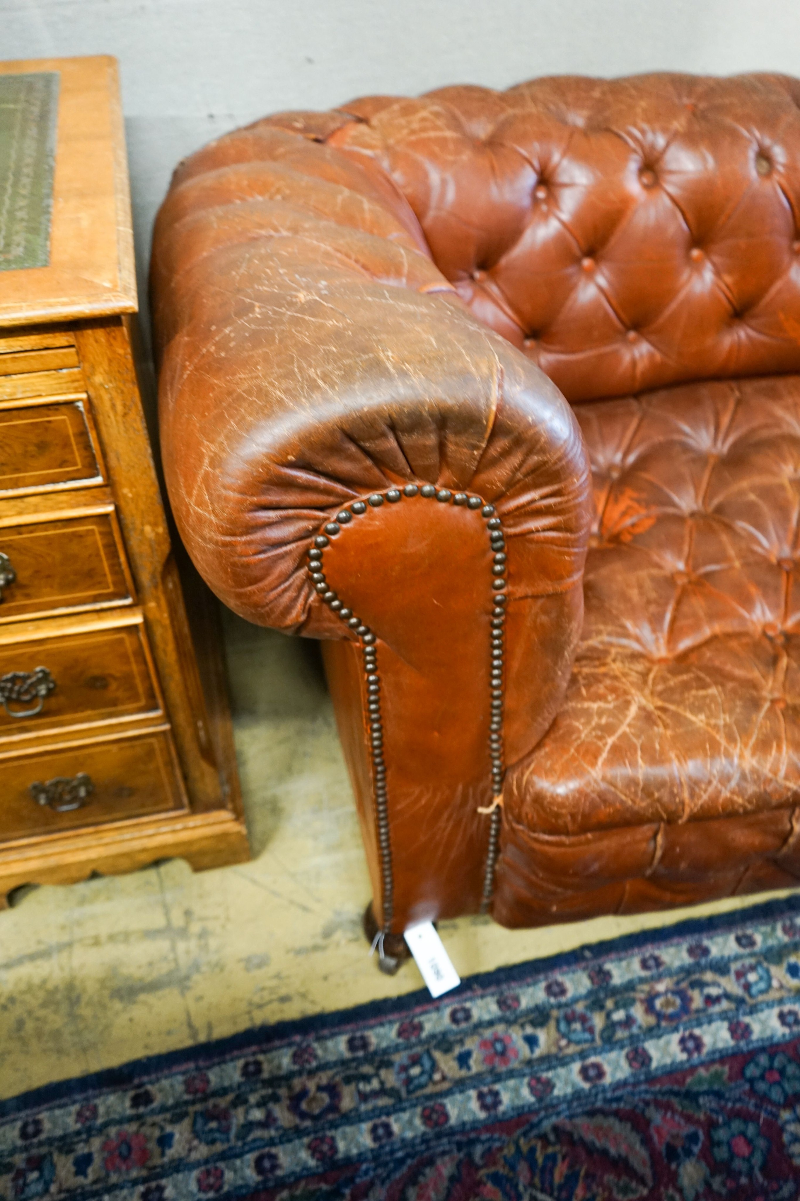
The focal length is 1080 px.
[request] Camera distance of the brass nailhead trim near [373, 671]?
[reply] Its depth is about 911 mm.
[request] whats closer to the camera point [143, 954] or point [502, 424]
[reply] Point [502, 424] is closer to the camera.
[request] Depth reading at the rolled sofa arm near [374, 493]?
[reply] Depth: 815 mm.
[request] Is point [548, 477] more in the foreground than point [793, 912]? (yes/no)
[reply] yes
